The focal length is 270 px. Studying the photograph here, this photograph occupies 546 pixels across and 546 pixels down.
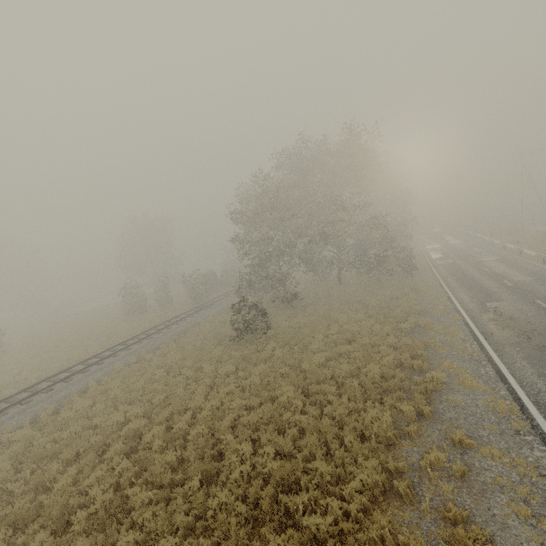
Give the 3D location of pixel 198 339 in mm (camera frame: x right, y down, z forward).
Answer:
(-5640, 4995, 20625)

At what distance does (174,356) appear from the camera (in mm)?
17125

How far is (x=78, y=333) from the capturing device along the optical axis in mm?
30609

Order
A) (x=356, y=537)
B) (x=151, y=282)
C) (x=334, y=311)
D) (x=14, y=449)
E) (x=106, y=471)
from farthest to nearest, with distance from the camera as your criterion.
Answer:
(x=151, y=282) → (x=334, y=311) → (x=14, y=449) → (x=106, y=471) → (x=356, y=537)

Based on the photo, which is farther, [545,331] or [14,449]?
[545,331]

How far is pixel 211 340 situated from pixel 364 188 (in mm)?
19624

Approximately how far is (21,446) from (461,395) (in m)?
16.4

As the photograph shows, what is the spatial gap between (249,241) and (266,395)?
14703mm

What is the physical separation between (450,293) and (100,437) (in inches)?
868

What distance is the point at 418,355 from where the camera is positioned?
12.1 metres

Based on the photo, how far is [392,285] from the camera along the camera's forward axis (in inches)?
969

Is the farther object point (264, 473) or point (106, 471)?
point (106, 471)

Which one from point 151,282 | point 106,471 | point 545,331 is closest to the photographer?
point 106,471

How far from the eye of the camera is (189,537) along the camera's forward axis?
6.33m

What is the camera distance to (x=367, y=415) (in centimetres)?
902

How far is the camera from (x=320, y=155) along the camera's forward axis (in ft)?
83.1

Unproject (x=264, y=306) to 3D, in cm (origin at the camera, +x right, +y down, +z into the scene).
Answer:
(-77, 319, 2584)

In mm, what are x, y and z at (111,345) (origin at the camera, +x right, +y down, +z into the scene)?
(-13324, 6012, 22500)

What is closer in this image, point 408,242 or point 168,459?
point 168,459

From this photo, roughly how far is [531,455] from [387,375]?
4861mm
